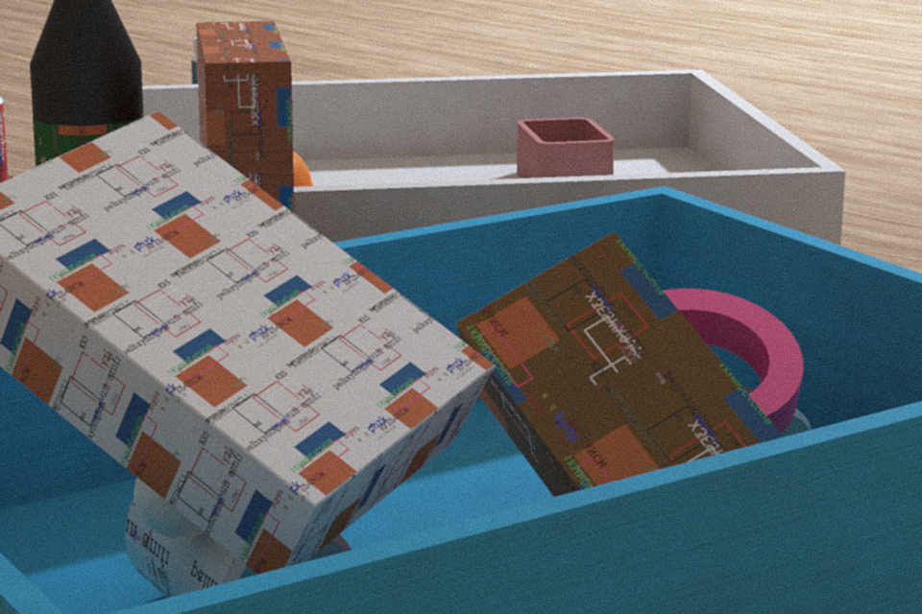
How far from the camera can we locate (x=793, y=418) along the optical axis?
1132 millimetres

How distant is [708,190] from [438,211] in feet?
0.688

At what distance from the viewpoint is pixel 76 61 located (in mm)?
1391

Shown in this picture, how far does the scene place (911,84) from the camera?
228.3 cm

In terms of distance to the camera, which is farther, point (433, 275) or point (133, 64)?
point (133, 64)

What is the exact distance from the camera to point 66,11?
1395mm

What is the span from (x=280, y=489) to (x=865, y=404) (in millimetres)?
466

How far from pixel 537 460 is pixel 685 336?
96 mm

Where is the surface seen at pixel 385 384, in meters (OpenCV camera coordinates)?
(-0.035, 0.036, 0.960)

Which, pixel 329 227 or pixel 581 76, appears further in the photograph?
pixel 581 76

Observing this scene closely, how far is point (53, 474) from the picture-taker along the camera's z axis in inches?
45.80

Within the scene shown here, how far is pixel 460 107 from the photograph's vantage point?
6.345ft

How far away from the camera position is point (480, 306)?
4.263ft

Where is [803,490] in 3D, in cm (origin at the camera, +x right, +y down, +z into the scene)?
(15.5, 8.3, 93.9)

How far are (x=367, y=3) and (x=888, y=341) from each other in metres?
1.671

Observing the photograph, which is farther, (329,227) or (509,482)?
(329,227)

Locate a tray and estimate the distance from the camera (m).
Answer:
(563, 153), 1.794 m

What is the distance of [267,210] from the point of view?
102.6cm
